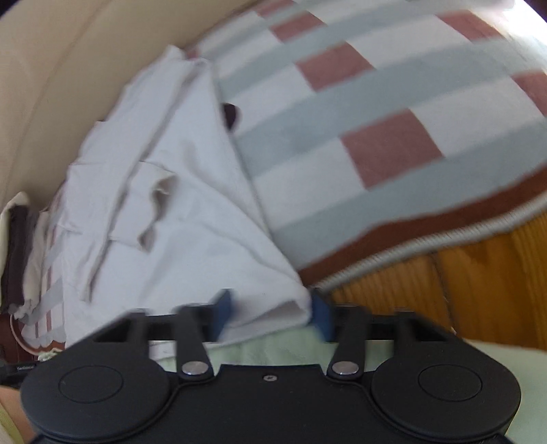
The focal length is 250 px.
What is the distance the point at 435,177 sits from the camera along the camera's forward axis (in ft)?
0.500

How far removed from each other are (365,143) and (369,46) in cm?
14.1

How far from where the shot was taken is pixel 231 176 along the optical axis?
23.6cm

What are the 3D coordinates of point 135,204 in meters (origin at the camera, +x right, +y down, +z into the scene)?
(-0.175, -0.043, 0.307)

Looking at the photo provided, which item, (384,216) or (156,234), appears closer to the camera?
(384,216)

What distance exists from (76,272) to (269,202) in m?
0.385

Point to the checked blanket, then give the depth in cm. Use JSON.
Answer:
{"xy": [359, 102], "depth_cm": 19.6}

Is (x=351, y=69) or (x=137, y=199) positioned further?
(x=137, y=199)

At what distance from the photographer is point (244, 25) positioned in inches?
13.38

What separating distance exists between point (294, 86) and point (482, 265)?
239 millimetres

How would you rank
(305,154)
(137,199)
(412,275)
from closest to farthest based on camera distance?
(412,275) < (305,154) < (137,199)

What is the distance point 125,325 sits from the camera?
79 millimetres

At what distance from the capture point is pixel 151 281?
0.253 metres

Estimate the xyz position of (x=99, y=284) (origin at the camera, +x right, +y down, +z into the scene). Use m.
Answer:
(-0.248, 0.070, 0.315)

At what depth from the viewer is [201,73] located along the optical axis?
33.8 cm

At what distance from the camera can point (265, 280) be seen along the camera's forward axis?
6.99 inches

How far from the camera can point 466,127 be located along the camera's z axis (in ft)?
0.476

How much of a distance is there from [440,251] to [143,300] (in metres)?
0.283

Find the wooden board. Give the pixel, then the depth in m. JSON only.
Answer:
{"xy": [444, 273], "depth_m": 0.136}
